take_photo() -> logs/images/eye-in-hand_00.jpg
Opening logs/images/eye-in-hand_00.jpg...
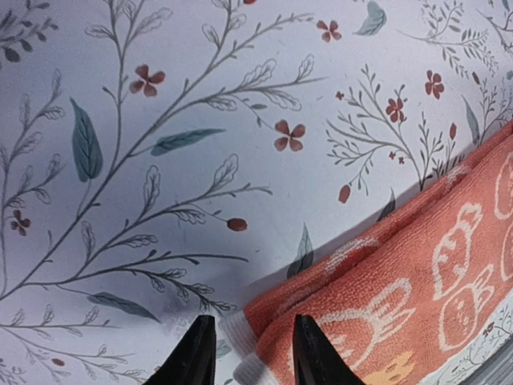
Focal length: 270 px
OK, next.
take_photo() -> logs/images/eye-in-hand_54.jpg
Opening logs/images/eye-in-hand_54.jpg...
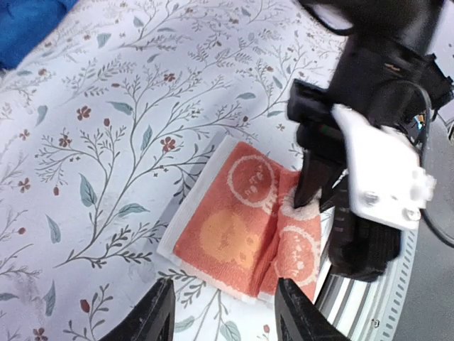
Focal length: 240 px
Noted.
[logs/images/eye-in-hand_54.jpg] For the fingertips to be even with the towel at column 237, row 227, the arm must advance 9.2 centimetres.
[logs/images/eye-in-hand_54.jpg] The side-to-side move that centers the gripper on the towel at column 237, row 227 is 1.0 centimetres right.
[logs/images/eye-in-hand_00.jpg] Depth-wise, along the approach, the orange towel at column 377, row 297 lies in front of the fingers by 1.1 centimetres.
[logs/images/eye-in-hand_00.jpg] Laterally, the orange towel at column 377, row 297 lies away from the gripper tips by 5.3 centimetres right.
